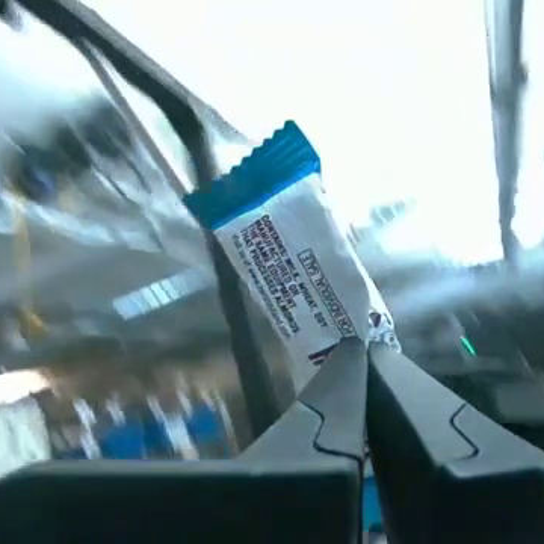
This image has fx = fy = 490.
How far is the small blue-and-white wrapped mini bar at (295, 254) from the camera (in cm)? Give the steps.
True size ≈ 2.5 cm
Opposite edges: (242, 280), (341, 233)
Size in the image = √((341 − 242)² + (280 − 233)²) = 110 px
Distance from the camera = focal length × true size / size in the image = 490 × 2.5 / 110 = 11.1 cm
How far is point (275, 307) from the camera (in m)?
0.111
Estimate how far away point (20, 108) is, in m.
2.523
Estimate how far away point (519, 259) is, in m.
4.489
